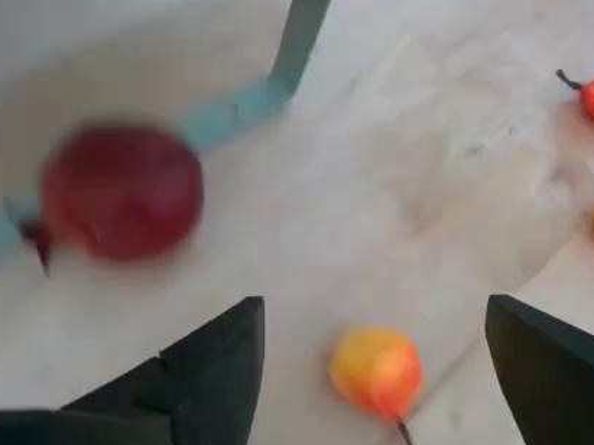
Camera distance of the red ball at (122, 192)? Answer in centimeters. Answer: 13.1 centimeters
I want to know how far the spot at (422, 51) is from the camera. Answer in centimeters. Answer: 22.1 centimeters
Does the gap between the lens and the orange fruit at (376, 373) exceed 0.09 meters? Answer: Yes
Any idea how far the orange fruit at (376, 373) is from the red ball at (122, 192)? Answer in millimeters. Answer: 93 millimeters
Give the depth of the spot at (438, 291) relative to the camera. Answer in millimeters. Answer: 186 millimeters
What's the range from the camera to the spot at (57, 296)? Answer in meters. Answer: 0.157 meters
